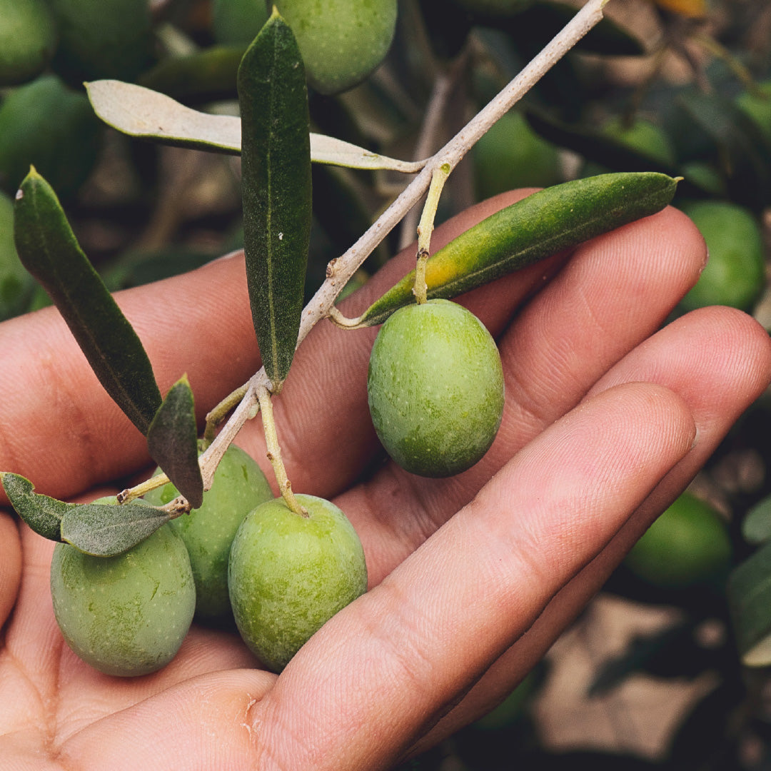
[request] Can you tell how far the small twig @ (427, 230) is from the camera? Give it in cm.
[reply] 17.2
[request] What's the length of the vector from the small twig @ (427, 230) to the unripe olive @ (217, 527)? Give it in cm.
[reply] 4.9
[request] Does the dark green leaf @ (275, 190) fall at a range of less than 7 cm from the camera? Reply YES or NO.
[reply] NO
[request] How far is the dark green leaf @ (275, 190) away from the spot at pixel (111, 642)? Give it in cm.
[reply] 6.1
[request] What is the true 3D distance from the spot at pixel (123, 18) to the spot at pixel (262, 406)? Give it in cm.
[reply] 7.0
